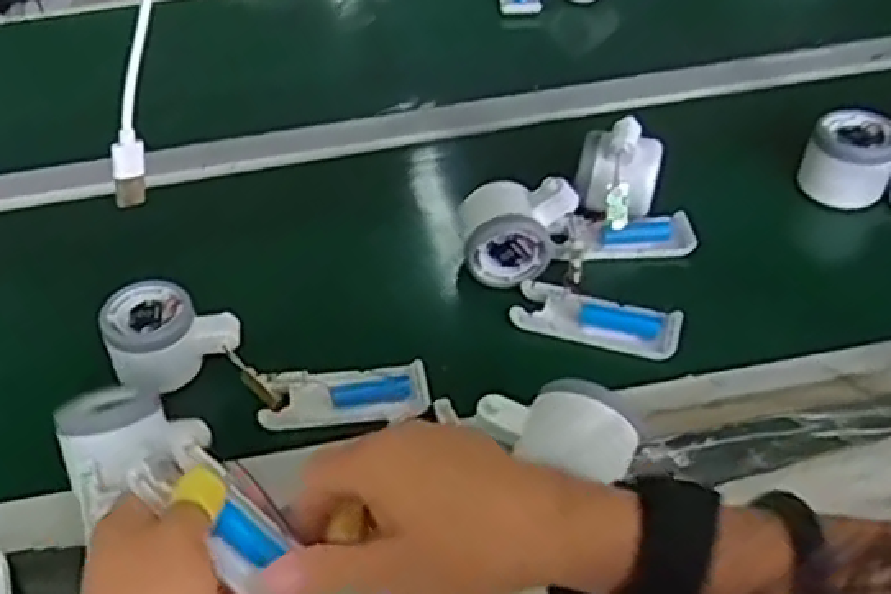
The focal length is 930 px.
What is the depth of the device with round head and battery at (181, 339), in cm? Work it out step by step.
Endpoints: (101, 306), (428, 408)
True span: about 21.5 cm
Span in the image = sqrt((428 - 101)^2 + (408 - 306)^2) = 343 px
Depth = focal length * true span / span in the image = 930 * 21.5 / 343 = 58.3 cm
